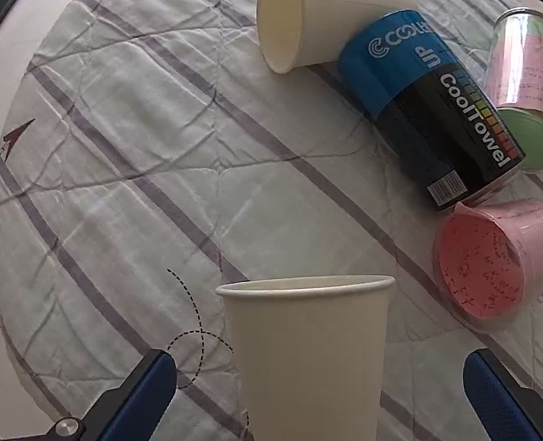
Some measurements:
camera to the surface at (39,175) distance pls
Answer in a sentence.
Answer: The distance from the camera to the surface at (39,175) is 18 cm.
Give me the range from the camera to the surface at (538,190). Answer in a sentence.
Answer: The camera sees the surface at (538,190) at a depth of 21 cm.
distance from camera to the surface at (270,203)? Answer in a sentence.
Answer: The camera sees the surface at (270,203) at a depth of 19 cm.
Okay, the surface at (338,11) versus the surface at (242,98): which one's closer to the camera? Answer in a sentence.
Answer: From the camera's viewpoint, the closer of the surface at (338,11) and the surface at (242,98) is the surface at (338,11).
